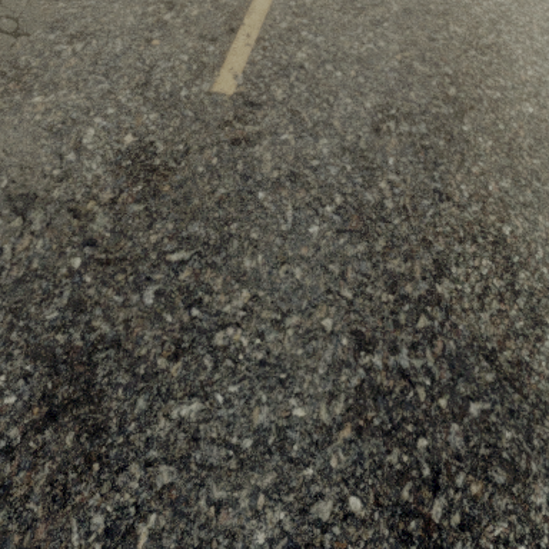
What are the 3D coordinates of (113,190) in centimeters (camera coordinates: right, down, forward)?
(-109, -59, 318)

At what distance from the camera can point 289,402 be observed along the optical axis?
2.71 metres

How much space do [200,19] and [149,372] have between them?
124 inches

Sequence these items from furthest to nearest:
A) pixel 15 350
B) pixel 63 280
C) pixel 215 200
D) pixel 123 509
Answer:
1. pixel 215 200
2. pixel 63 280
3. pixel 15 350
4. pixel 123 509

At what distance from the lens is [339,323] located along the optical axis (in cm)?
293

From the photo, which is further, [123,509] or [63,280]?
[63,280]

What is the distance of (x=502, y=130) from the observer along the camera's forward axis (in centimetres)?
380

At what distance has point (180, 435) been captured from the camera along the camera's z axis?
103 inches

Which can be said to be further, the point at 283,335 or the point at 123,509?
the point at 283,335

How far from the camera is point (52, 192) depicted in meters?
3.15

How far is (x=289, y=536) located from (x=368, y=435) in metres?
0.64

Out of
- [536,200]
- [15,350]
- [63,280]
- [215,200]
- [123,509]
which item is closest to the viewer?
[123,509]

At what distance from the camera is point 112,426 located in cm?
259

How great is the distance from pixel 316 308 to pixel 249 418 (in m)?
0.76

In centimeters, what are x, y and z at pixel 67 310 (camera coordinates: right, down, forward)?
(-120, 19, 283)

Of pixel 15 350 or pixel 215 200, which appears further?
pixel 215 200

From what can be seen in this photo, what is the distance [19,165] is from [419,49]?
358cm

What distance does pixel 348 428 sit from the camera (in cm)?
268

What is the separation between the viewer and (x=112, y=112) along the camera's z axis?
3469 mm

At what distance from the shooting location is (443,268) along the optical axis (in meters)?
3.17

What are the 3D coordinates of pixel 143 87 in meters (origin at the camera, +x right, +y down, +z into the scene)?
(-1.04, -1.51, 3.60)

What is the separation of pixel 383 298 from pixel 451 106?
204 centimetres

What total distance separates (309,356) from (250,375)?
0.36 meters
